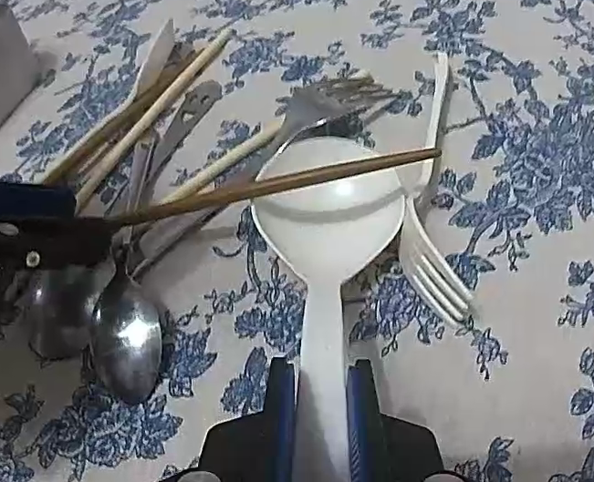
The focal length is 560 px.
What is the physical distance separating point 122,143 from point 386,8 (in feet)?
0.565

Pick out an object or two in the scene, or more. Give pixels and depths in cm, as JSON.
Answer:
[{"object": "white plastic fork", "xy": [438, 255], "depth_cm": 19.1}, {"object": "wide white spoon", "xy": [328, 210], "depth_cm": 19.8}]

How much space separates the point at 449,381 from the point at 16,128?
0.275m

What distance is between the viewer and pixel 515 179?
21.4cm

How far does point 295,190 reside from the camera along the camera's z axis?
20.4 cm

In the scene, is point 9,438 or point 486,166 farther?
point 486,166

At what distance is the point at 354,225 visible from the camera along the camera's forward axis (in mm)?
192

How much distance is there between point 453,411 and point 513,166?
0.109 meters

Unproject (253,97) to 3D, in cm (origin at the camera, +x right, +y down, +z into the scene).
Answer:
(-2.2, -7.1, 27.5)

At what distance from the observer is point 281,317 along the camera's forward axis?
0.634ft

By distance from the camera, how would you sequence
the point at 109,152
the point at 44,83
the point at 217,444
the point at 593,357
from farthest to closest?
the point at 44,83 → the point at 109,152 → the point at 593,357 → the point at 217,444

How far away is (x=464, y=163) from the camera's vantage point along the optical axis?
224mm

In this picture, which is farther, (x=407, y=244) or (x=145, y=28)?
(x=145, y=28)

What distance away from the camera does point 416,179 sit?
0.220 meters

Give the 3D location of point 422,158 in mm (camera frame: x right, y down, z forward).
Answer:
(49, -32, 214)

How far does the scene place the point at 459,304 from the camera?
18.3cm

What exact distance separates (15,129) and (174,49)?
0.107 metres

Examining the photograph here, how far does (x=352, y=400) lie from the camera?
0.358 feet
